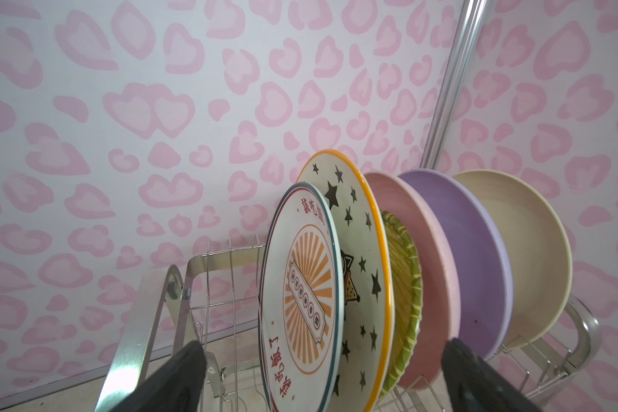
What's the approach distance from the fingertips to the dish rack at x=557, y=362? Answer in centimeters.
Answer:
8.7
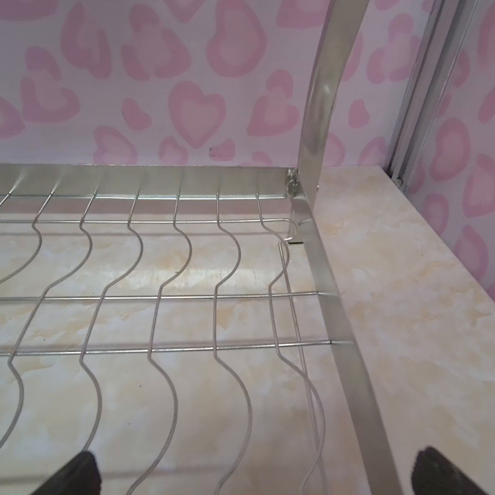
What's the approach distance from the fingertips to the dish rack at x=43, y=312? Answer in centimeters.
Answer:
15.8
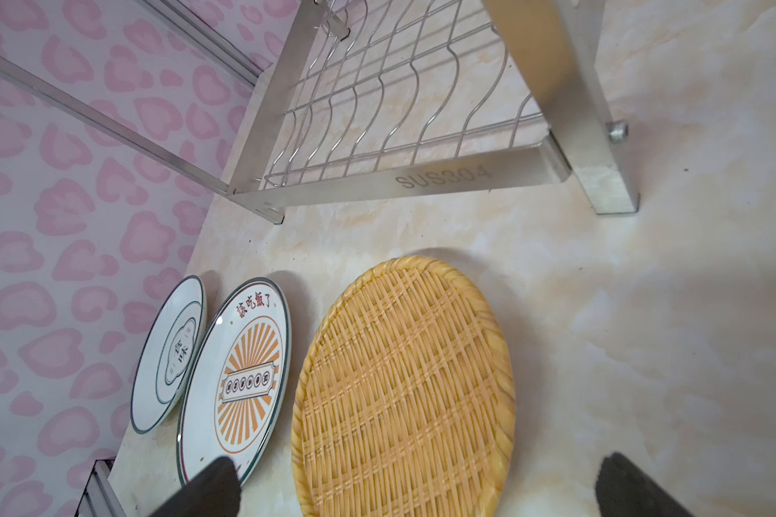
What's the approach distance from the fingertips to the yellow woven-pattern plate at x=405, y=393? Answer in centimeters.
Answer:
11.3
